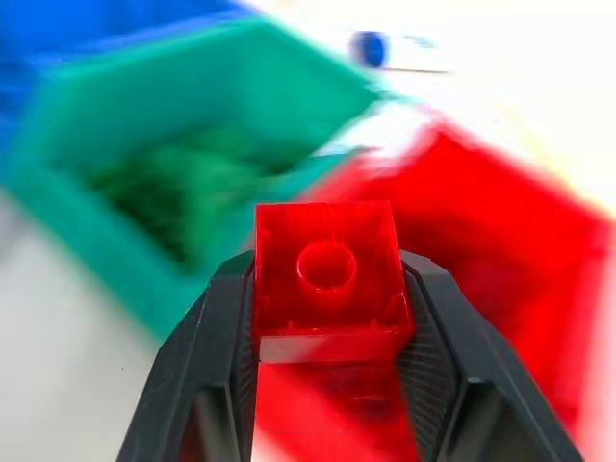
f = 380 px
Prompt: Not the length, the width: how wide is the red block? I need it in inches.
Response: Roughly 1.2 inches.

Prompt: What distance separates the red block from the camera? I need it in inches.
Response: Roughly 3.3 inches.

